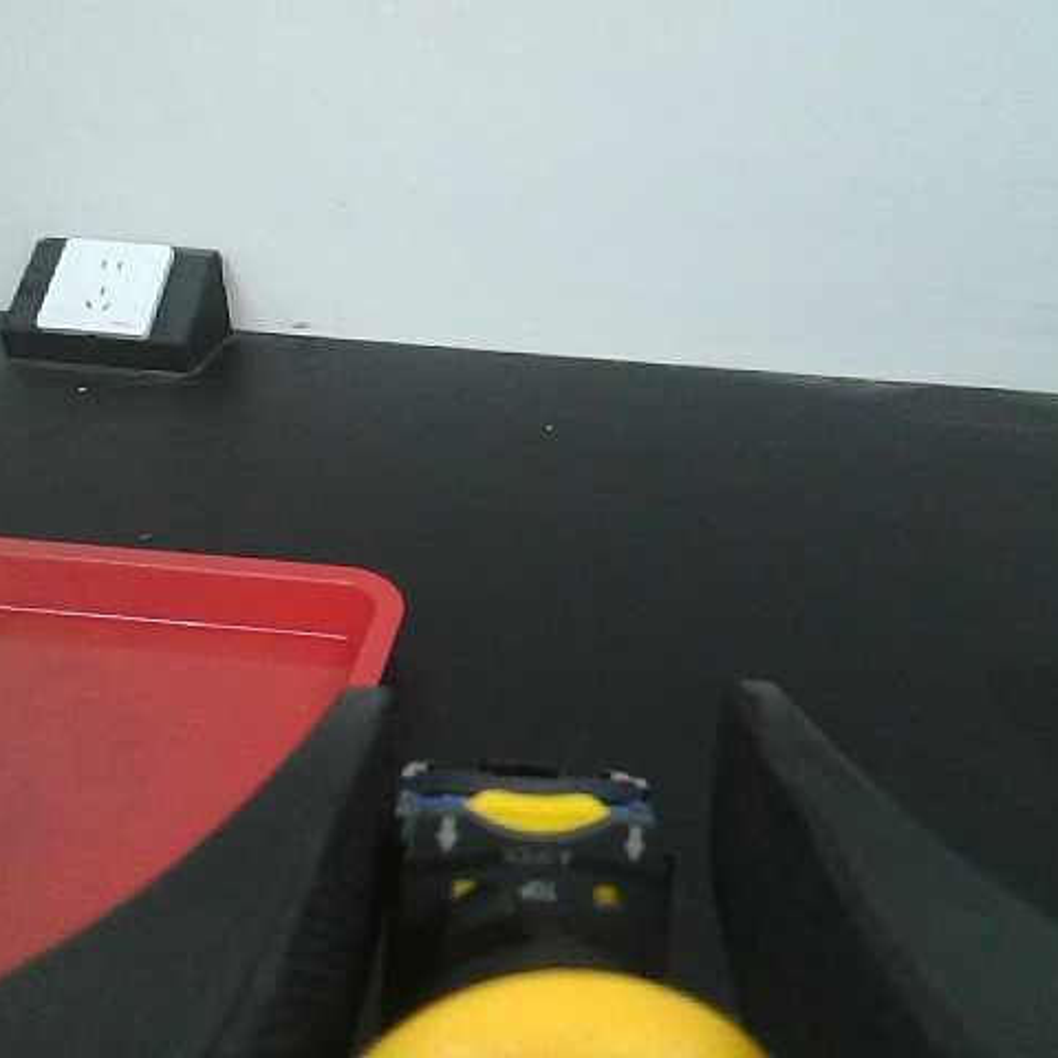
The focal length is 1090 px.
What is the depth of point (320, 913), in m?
0.081
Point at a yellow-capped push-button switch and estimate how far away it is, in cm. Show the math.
Pixel: (530, 814)
Opposite edges: (472, 809), (604, 816)
Apparent span = sqrt((604 - 472)**2 + (816 - 809)**2) = 132 px
Physical span ~ 1.3 cm
Depth = focal length * physical span / apparent span = 1090 * 1.3 / 132 = 10.7 cm
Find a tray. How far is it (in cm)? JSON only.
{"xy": [69, 706], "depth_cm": 52.3}
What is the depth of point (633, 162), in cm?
81.8
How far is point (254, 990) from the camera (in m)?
0.064
